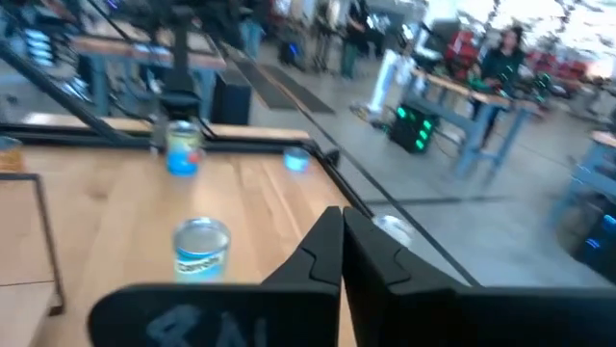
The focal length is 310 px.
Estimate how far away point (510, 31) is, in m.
3.273
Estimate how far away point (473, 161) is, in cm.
379.5
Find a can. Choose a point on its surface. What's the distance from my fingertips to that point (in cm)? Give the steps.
Where the fingertips would meet: pixel (338, 226), depth: about 10.9 cm
Can: pixel (202, 237), depth: about 37.6 cm
Forward = object depth - fingertip depth = 37.6 - 10.9 = 26.7 cm
Right of the fingertips: about -13.9 cm
Down from the fingertips: about 5.9 cm
Total distance = sqrt(forward^2 + right^2 + down^2) = sqrt(26.7^2 + (-13.9)^2 + 5.9^2) = 30.7 cm
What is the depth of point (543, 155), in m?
4.577
